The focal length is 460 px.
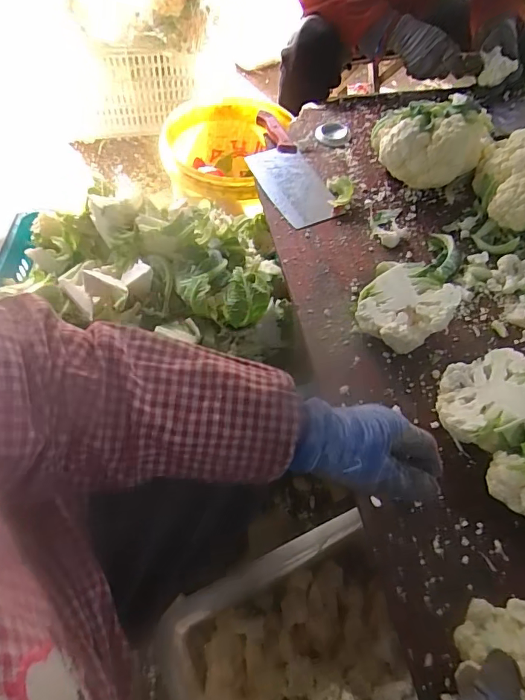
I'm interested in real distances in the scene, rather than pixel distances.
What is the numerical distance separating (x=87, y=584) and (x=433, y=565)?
12.25 inches

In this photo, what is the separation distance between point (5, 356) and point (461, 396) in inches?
16.74

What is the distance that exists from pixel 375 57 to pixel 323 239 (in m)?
0.686

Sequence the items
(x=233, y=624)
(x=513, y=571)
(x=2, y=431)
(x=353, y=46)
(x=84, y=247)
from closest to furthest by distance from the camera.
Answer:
(x=2, y=431)
(x=513, y=571)
(x=233, y=624)
(x=84, y=247)
(x=353, y=46)

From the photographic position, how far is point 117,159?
1.245 m

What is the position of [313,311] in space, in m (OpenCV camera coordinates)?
(0.067, -0.050, 0.604)

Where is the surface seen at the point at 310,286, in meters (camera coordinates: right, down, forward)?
(0.065, -0.086, 0.627)

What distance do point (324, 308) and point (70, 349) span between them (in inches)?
14.41

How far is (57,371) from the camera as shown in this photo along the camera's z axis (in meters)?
0.299

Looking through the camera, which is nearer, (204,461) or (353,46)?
(204,461)

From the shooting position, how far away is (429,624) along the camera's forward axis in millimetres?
414

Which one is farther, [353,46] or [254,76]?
[254,76]

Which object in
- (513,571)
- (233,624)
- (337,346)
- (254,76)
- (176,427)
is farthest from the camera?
(254,76)

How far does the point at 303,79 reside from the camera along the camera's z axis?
115.5 centimetres

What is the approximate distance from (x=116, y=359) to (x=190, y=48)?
1.058 meters

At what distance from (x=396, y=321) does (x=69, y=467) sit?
37.1cm

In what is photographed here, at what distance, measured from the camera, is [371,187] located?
0.732 metres

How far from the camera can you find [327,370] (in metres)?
0.556

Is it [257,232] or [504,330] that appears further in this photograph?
[257,232]

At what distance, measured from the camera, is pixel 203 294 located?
0.631 m

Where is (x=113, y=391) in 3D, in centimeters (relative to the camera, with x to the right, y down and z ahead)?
(-10.2, 2.9, 31.7)

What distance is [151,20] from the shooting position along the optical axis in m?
1.017

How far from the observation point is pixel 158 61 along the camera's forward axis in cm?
111.7
